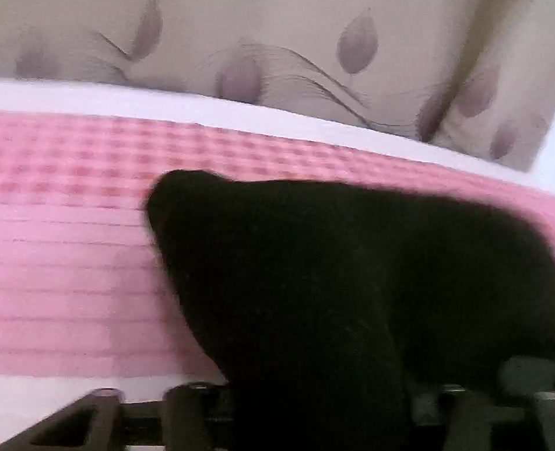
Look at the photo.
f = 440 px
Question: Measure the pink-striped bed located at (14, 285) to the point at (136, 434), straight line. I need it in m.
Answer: Just about 0.130 metres.

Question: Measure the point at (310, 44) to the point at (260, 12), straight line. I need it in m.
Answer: Just about 0.076 metres.

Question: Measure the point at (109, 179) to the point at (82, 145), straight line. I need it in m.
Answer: Just about 0.055 metres.

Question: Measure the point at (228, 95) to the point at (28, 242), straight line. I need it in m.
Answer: Just about 0.362 metres.

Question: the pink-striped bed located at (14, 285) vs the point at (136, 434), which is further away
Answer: Looks like the pink-striped bed located at (14, 285).

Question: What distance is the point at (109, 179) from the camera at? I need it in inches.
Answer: The point at (109, 179) sits about 10.8 inches away.

